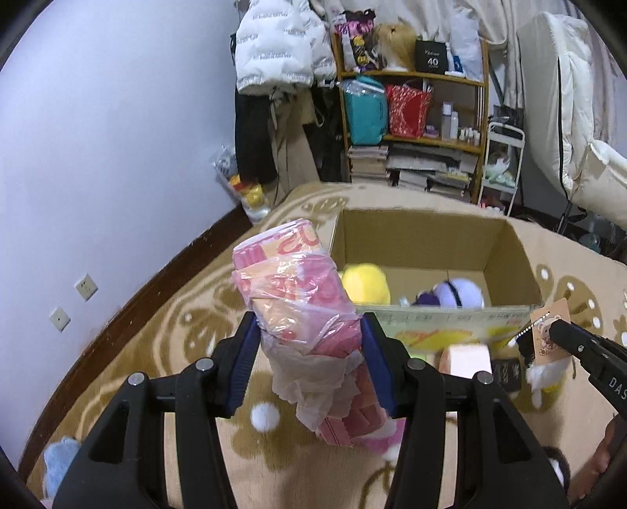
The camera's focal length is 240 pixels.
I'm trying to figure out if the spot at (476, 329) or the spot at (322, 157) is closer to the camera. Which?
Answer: The spot at (476, 329).
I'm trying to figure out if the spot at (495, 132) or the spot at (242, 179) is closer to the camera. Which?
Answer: The spot at (495, 132).
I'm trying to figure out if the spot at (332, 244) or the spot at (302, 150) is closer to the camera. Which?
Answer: The spot at (332, 244).
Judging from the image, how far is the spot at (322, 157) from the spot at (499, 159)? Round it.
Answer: Roughly 94cm.
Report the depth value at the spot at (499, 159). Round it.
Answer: Roughly 83cm.
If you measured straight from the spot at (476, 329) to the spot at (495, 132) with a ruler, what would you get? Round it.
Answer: Roughly 105cm.
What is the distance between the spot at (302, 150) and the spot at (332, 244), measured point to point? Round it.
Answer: Roughly 100cm.
